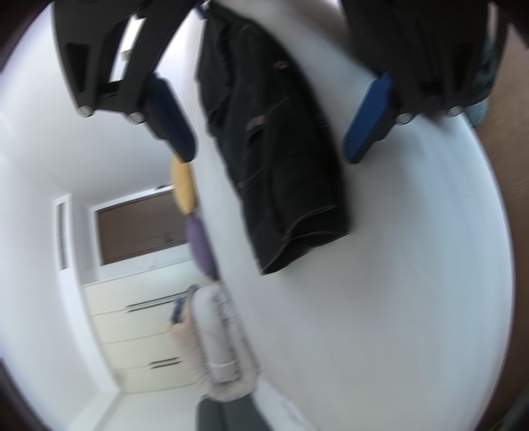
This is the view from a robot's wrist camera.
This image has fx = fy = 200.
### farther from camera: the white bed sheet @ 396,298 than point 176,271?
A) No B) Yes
A

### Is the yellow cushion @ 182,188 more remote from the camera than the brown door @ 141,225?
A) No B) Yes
A

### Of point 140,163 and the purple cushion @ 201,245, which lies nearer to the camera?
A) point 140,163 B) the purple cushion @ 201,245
B

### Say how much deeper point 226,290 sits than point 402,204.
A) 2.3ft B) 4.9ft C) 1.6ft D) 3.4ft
D

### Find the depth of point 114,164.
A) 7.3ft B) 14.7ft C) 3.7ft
A

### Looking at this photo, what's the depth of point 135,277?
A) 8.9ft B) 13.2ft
A

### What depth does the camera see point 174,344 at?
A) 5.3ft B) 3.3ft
B

